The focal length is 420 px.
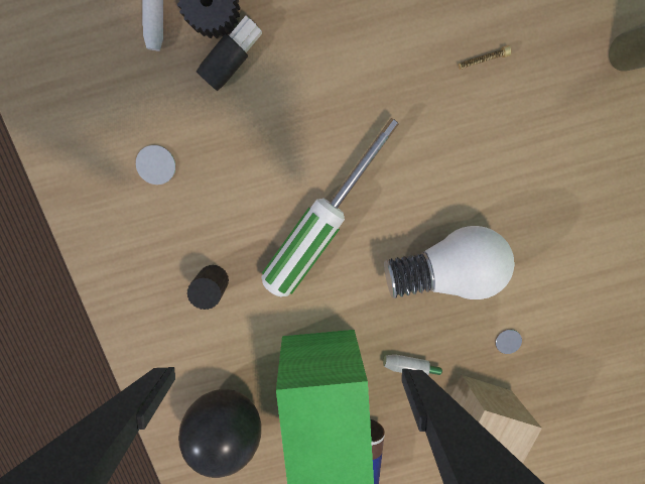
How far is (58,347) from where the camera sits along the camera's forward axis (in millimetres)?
1250

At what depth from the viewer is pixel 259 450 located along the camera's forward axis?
1.055 ft

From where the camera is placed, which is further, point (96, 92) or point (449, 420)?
point (96, 92)

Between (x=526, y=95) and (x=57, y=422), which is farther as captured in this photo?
(x=57, y=422)

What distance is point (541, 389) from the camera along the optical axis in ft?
1.046

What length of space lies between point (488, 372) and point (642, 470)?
0.534 feet

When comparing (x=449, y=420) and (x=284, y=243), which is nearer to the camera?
(x=449, y=420)

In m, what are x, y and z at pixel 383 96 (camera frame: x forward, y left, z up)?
(0.263, -0.038, 0.091)

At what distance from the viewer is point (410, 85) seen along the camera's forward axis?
0.262 metres

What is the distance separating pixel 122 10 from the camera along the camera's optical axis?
0.807 feet

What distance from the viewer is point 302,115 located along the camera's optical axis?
26.4 centimetres

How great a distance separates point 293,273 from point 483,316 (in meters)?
0.142

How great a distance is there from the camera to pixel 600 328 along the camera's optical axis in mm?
308

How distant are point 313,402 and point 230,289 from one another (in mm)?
97

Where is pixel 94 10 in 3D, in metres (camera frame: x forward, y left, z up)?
(0.245, 0.132, 0.134)

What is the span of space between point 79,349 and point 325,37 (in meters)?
1.311

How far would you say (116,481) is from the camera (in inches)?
53.95
